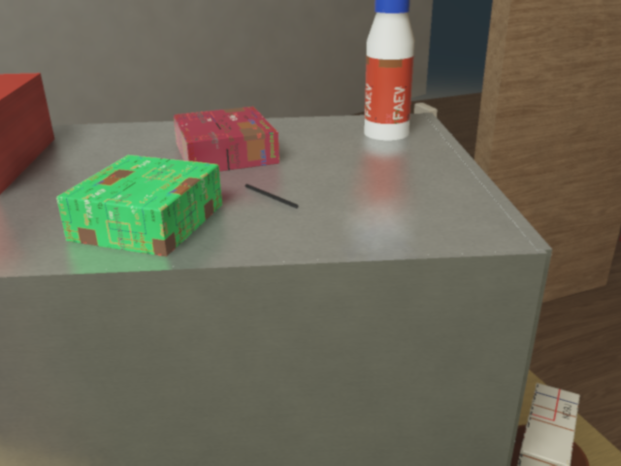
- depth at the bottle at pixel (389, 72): 52.8 cm
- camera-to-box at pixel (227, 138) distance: 48.1 cm
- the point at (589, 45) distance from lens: 214.4 cm
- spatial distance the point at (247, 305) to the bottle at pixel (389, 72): 26.9 cm
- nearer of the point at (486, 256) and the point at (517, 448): the point at (486, 256)
